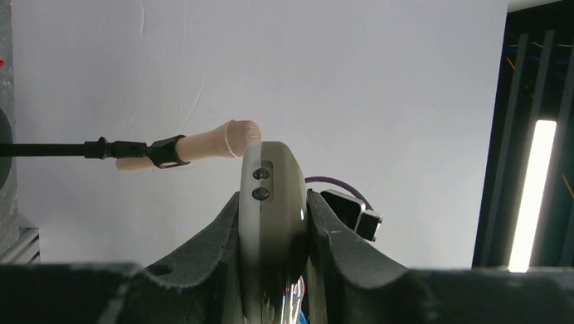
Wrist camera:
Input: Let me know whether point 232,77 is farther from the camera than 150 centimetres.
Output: no
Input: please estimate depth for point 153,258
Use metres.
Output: 0.667 metres
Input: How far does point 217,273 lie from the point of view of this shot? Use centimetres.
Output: 7.2 centimetres
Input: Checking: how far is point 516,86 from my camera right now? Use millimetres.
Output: 2003 millimetres
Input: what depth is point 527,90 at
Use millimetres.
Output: 1955 millimetres
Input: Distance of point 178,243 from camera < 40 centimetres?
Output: no
